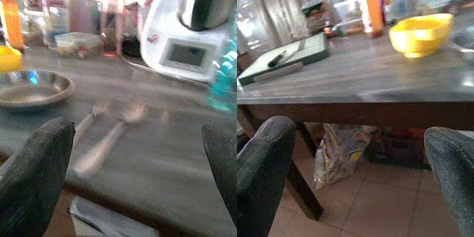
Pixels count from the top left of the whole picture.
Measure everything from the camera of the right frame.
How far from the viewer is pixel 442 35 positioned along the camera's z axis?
0.328 meters

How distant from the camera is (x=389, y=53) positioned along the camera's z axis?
0.444 meters

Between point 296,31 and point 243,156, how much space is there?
3.781 ft

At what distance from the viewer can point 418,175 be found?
41.42 inches

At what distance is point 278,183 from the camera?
7.7cm

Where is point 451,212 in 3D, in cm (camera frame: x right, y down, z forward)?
(3.9, 3.8, 8.2)

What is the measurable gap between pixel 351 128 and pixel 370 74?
2.270 feet

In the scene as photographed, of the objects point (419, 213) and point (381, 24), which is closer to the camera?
point (381, 24)

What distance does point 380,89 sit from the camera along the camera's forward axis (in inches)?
12.27

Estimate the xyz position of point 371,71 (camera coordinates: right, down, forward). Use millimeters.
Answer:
(31, -90, 385)

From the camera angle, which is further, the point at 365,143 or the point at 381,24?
the point at 365,143

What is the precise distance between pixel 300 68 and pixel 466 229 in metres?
0.545

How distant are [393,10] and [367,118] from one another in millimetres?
506

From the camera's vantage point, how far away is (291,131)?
0.092 metres

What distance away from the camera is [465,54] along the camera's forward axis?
28.3 cm

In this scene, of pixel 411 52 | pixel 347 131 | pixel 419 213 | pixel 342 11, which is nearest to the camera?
pixel 411 52

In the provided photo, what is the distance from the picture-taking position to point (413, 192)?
0.978 m

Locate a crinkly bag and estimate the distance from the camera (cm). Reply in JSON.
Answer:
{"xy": [339, 151], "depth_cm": 104.2}
